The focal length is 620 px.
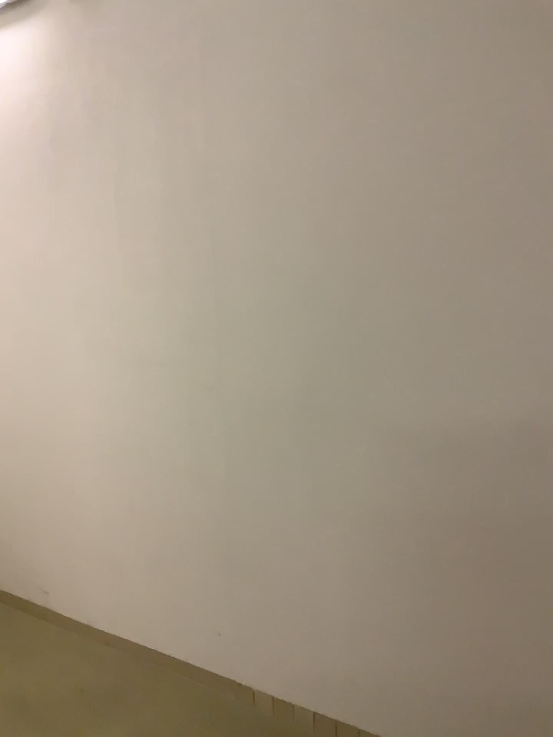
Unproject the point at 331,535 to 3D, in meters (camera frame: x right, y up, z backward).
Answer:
(0.16, -0.51, -1.78)

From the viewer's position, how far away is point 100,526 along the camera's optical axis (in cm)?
231

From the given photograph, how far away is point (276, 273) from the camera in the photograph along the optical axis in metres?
1.73

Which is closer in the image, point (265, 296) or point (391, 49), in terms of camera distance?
point (391, 49)

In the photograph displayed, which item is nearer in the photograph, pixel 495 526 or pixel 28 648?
pixel 495 526

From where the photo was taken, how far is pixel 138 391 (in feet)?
6.83

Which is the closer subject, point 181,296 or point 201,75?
point 201,75

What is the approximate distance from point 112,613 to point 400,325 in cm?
162

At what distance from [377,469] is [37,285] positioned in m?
1.41

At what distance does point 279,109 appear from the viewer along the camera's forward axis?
1.64 meters

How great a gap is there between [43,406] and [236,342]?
960 mm

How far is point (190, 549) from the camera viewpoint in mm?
2084

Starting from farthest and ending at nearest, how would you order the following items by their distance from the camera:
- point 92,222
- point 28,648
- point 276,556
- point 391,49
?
point 28,648
point 92,222
point 276,556
point 391,49

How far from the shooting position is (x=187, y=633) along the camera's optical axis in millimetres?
2158

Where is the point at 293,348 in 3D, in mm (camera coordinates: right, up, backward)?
(52, 34, -1740)

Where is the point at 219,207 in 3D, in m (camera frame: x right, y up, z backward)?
(-0.16, 0.45, -1.79)

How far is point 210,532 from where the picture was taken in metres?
2.02

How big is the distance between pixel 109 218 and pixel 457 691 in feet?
5.70

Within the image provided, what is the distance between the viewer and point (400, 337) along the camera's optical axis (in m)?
1.57

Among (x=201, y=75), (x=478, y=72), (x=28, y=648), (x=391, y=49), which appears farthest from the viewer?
(x=28, y=648)

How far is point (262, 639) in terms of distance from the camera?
78.0 inches

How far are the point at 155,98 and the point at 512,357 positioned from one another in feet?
4.15

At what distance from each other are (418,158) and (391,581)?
1118 mm
